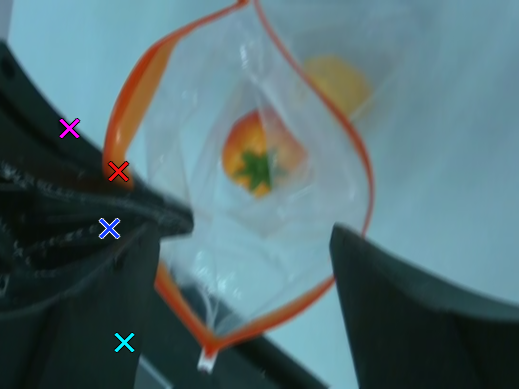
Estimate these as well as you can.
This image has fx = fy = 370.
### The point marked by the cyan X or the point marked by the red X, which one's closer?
The point marked by the cyan X

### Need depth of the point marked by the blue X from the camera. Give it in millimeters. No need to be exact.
183 millimetres

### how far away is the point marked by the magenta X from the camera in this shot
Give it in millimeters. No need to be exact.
162 millimetres

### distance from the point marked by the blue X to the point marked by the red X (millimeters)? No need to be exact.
31 millimetres

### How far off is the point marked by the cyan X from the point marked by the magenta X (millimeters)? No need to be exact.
100 millimetres

